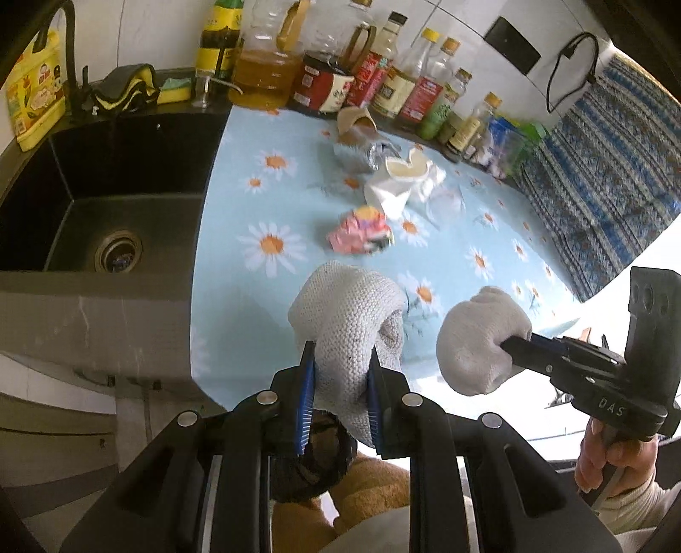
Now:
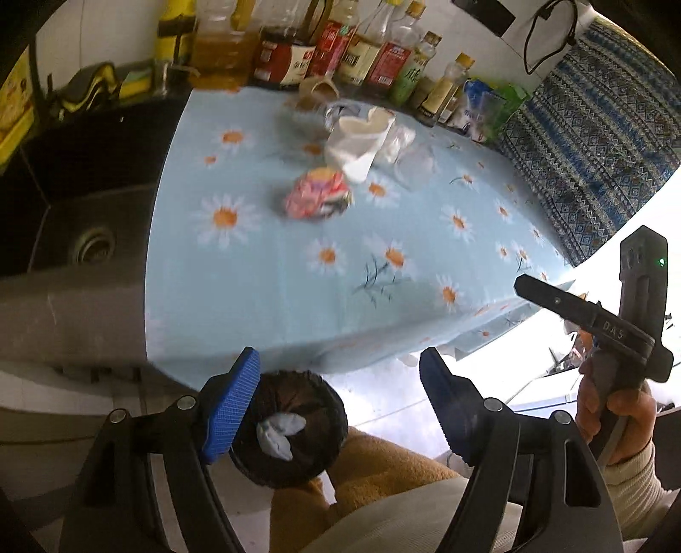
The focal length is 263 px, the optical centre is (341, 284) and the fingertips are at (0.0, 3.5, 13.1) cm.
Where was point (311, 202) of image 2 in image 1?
[356, 238]
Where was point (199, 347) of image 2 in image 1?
[245, 369]
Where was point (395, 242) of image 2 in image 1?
[425, 279]
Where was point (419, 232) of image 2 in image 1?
[446, 270]
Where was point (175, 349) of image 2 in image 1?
[219, 370]
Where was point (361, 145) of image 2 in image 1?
[402, 187]
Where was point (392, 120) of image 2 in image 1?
[430, 162]
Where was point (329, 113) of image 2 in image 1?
[373, 151]
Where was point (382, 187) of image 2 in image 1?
[414, 225]
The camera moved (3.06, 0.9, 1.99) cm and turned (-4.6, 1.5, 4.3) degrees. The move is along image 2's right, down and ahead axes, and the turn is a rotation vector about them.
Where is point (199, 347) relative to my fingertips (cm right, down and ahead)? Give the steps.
In image 1: (245, 369)
Lens distortion: too large to triangulate
Estimated depth ≈ 17.0 cm
Right of the camera ≈ -10.5 cm
Down from the camera ≈ 4.7 cm
Offset = (right, down, depth) − fingertips = (-10.5, 4.7, 17.0) − (0.0, 3.5, 13.1) = (-10.5, 1.2, 3.9) cm
Would closing now pinch that exact spot? no
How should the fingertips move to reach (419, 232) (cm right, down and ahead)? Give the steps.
In image 1: (446, 270)
Lens distortion: too large to triangulate
Estimated depth ≈ 30.5 cm
Right of the camera ≈ 9.5 cm
Down from the camera ≈ -6.2 cm
Offset = (right, down, depth) − fingertips = (9.5, -6.2, 30.5) − (0.0, 3.5, 13.1) = (9.5, -9.7, 17.4) cm
Would closing now pinch that exact spot? no
